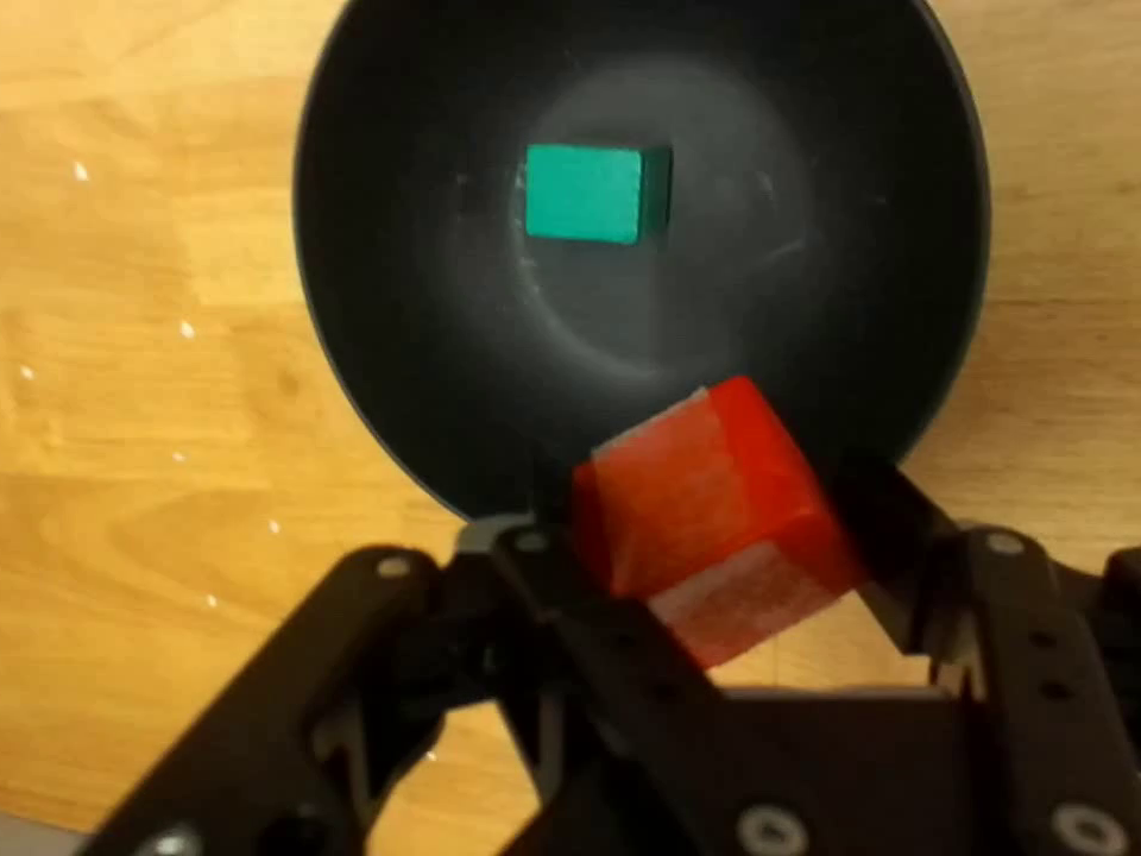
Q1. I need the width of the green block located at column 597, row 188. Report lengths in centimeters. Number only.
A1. 2.4

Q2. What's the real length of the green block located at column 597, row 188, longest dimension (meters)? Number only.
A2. 0.041

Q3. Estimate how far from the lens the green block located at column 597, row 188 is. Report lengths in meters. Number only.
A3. 0.232

